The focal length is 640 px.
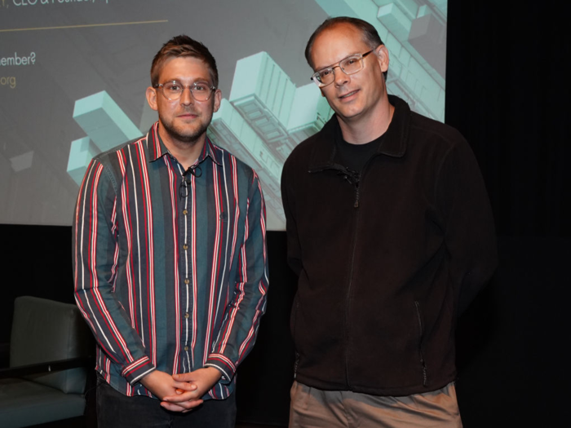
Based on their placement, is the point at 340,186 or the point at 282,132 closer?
the point at 340,186

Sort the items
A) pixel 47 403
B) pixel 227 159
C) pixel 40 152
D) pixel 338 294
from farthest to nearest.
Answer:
pixel 40 152, pixel 47 403, pixel 227 159, pixel 338 294

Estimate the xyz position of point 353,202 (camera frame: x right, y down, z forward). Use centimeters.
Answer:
(20, -3, 186)

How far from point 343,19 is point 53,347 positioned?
7.83 feet

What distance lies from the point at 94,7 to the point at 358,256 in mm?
3575

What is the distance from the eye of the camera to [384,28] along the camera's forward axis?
393 centimetres

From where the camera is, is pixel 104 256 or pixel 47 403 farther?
pixel 47 403

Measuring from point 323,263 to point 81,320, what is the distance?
1995 millimetres

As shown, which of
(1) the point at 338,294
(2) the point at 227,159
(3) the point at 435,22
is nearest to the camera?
(1) the point at 338,294

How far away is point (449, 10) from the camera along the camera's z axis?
3.83 meters

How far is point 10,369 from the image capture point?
113 inches

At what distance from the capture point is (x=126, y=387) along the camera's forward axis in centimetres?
189

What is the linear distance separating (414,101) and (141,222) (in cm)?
240

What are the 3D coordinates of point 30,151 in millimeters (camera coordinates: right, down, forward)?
(-1899, -468, 4766)

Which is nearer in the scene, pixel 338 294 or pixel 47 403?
pixel 338 294

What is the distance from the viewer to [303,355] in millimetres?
1881

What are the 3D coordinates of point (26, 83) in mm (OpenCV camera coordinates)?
(-1927, -971, 4762)

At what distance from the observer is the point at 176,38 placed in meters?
2.04

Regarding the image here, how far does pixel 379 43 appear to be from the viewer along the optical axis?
1.94 meters

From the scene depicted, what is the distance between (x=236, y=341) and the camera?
2006 millimetres

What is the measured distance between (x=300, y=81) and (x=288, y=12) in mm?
458

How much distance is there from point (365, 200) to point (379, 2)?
2483 mm

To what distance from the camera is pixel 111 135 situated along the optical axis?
4516mm
